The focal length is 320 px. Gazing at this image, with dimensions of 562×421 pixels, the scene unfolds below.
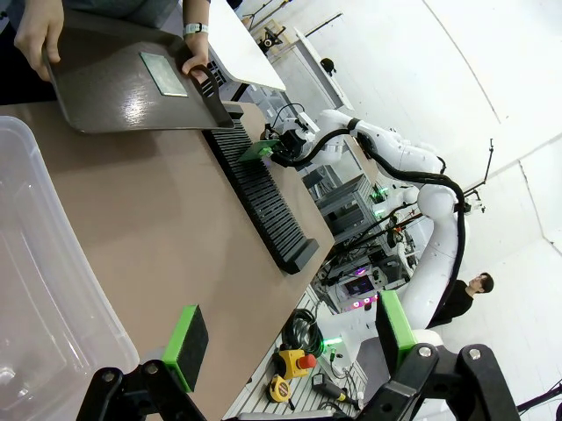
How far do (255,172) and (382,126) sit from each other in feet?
11.821

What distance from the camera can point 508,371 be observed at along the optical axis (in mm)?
2565

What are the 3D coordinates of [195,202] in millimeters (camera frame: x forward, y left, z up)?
(633, 174, 26)

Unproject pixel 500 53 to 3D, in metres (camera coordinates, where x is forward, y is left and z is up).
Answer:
(3.043, -2.864, 2.098)

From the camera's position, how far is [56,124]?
1.353ft

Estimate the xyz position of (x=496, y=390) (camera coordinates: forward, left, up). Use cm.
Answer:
(6.7, -6.3, -5.1)

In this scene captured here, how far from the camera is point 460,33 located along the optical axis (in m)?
3.162

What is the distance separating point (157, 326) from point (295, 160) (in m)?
0.659

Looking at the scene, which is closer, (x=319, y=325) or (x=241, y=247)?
(x=241, y=247)

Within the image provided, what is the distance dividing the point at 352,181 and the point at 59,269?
2.930 m

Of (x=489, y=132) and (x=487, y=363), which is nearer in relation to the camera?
(x=487, y=363)

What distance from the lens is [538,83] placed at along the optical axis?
2955mm

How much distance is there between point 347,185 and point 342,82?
176.0 centimetres

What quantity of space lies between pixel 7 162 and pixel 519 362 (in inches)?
162.58

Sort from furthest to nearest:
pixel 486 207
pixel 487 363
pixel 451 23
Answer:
1. pixel 486 207
2. pixel 451 23
3. pixel 487 363

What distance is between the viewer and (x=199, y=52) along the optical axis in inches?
27.50

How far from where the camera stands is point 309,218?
1.047 metres

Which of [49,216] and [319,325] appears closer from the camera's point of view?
[49,216]

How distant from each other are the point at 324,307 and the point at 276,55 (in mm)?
3793

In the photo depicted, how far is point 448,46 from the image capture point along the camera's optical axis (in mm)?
3295

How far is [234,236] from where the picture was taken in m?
0.692

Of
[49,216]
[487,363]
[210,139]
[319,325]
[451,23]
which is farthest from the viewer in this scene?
[451,23]

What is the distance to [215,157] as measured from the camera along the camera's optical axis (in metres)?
0.761
